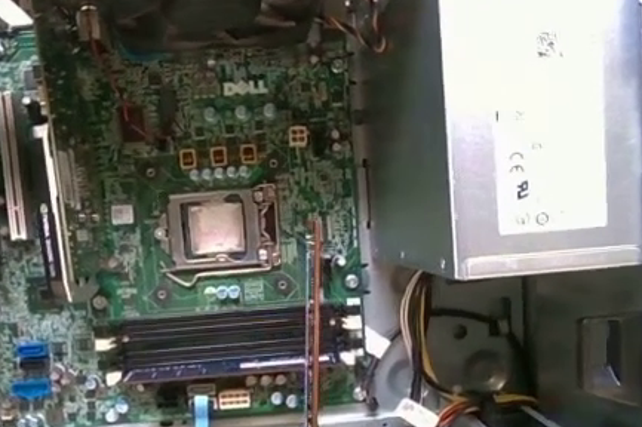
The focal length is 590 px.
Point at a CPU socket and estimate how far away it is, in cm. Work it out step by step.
Position in the image: (223, 229)
Edges: (167, 229), (276, 226)
Size in pixels = √((276 - 167)² + (229 - 226)²) = 109 px
True size ≈ 6.6 cm
Depth = focal length · true size / size in pixels = 590 · 6.6 / 109 = 35.7 cm
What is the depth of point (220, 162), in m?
0.353
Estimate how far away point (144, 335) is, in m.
0.364
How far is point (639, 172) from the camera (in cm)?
22.4
